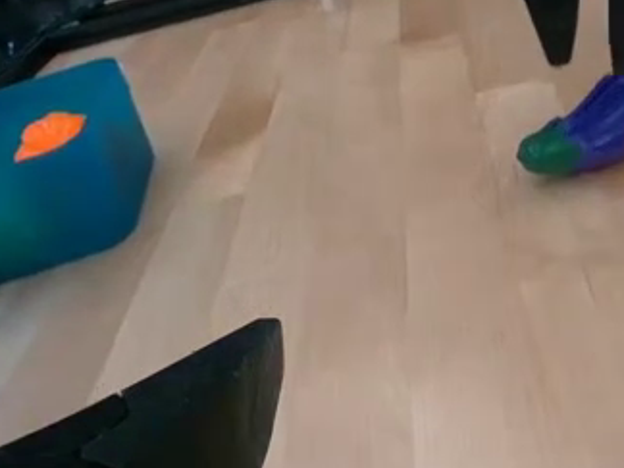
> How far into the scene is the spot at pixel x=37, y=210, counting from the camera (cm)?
35.1 centimeters
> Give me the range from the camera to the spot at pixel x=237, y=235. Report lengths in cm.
34.2 centimeters
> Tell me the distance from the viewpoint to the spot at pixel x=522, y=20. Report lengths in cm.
43.8 centimeters
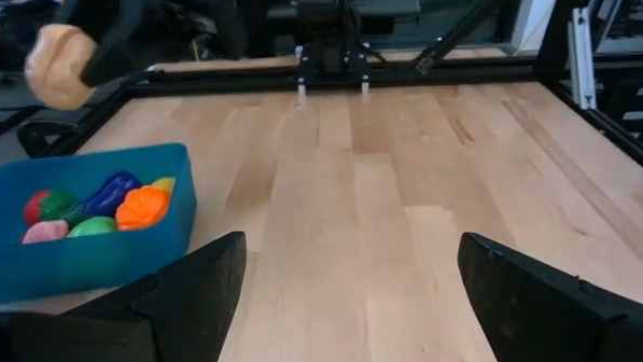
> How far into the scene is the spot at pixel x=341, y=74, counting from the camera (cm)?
59.1 centimeters
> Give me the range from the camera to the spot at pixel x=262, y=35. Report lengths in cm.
86.8 centimeters
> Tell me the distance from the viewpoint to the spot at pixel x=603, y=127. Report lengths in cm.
46.0 centimeters
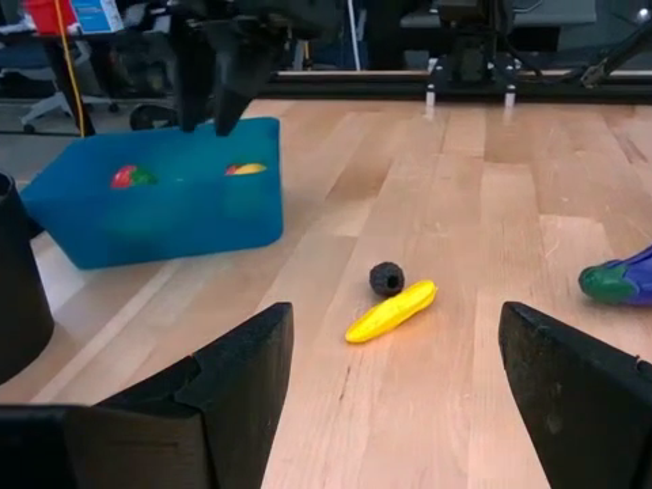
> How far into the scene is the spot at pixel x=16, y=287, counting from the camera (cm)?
25.8 centimeters
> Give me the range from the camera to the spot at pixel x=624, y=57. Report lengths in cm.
51.8 centimeters
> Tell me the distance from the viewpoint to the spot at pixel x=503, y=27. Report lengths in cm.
55.2 centimeters
